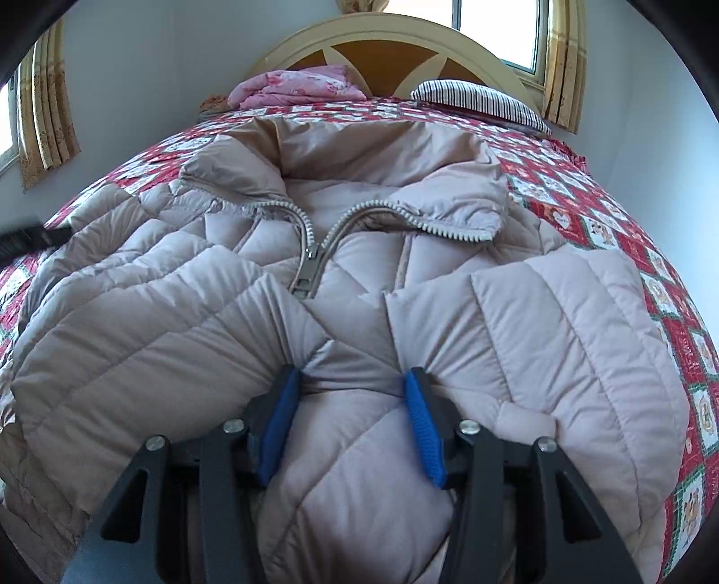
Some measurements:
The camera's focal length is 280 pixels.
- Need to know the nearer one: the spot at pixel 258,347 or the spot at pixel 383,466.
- the spot at pixel 383,466
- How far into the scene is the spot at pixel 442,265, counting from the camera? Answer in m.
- about 0.152 meters
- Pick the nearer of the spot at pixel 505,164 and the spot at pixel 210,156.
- the spot at pixel 210,156
